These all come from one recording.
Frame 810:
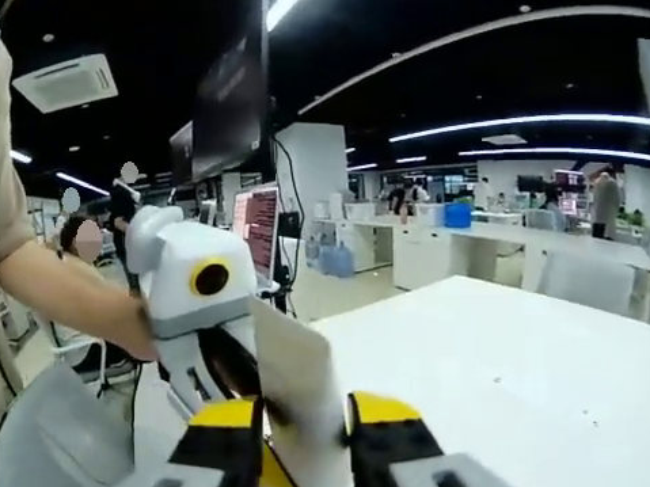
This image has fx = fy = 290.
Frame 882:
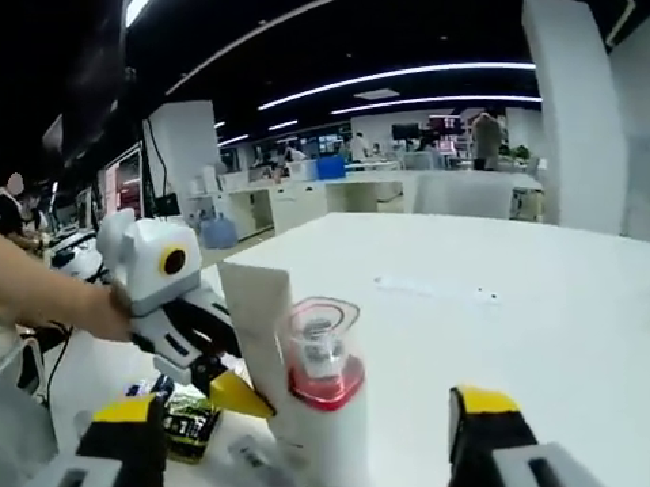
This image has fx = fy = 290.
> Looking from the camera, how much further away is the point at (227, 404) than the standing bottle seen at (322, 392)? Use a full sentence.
From the viewpoint, the point at (227, 404) is farther than the standing bottle seen at (322, 392) by approximately 4 centimeters.
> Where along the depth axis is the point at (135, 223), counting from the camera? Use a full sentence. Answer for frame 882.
By my estimate, the point at (135, 223) is 19 centimeters from the camera.
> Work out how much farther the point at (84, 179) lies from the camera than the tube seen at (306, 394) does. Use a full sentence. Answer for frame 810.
Depth-wise, the point at (84, 179) exceeds the tube seen at (306, 394) by 358 centimeters.
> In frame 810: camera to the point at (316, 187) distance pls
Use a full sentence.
Relative to the camera, the point at (316, 187) sits at a depth of 452 centimeters.
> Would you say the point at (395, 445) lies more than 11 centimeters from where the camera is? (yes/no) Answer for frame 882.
yes
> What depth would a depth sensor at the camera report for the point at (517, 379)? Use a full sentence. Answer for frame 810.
Relative to the camera, the point at (517, 379) sits at a depth of 40 centimeters.
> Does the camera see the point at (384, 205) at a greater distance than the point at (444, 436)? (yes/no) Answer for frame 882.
yes
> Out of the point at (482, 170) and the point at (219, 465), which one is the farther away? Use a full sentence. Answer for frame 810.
Of the point at (482, 170) and the point at (219, 465), the one with the larger depth is the point at (482, 170).
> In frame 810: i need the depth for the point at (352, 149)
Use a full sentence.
Measured from the camera, the point at (352, 149) is 512 centimeters away.
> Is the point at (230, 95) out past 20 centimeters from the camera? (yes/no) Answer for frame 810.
yes
